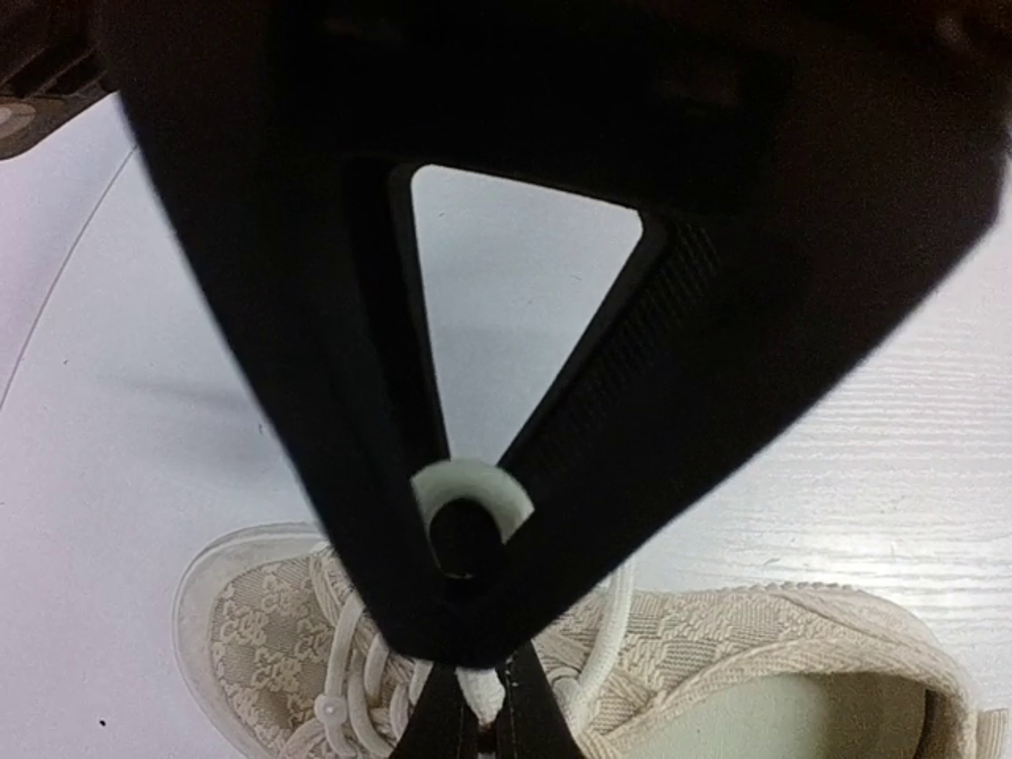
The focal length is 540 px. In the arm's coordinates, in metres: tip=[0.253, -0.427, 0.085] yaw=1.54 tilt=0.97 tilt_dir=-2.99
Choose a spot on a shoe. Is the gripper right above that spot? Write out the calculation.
Shoe: at (778, 671)
Going straight down, the gripper lands at: (494, 642)
Error right in the image ≈ 0.054 m
Error up in the image ≈ -0.011 m
Image right, in the arm's axes = (cos(yaw), sin(yaw)) = (cos(1.54), sin(1.54)) = (0.031, 1.000)
Image up, in the arm's axes = (-sin(yaw), cos(yaw)) = (-1.000, 0.031)
Move = error right * image right + error up * image up = 0.054 * (0.031, 1.000) + (-0.011) * (-1.000, 0.031) = (0.013, 0.054) m
Target = tip + move = (0.253, -0.427) + (0.013, 0.054) = (0.266, -0.373) m
Distance to move = sqrt(0.013^2 + 0.054^2) = 0.056 m
Lined up (within 0.02 m)? 0.056 >= 0.02, so no
